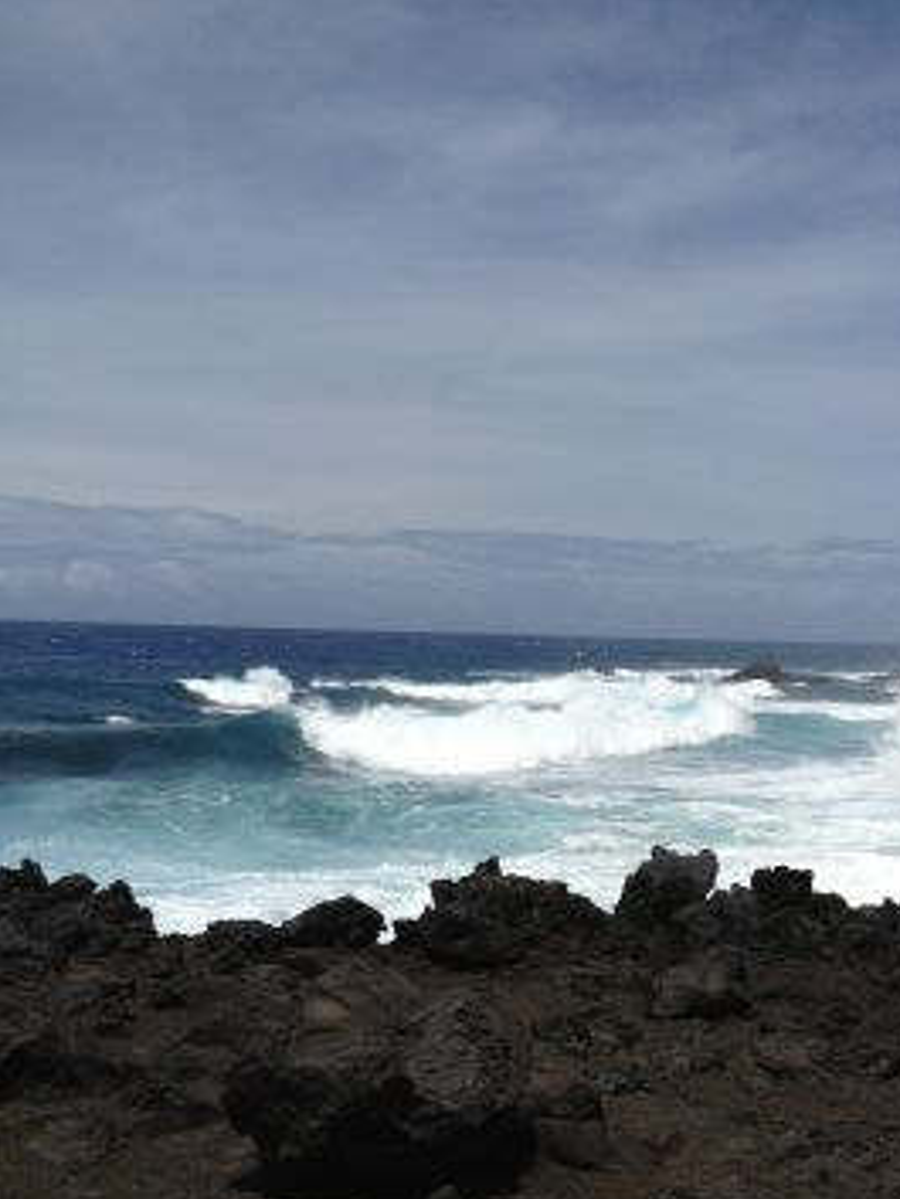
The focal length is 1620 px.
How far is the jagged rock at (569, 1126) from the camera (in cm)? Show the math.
Edges: (578, 1082), (578, 1170)
Physical size ≈ 33.1 cm
Size in the image = 1170 - 1082 = 88 px
Distance from the camera = focal length · physical size / size in the image = 1620 · 33.1 / 88 = 609.3 cm
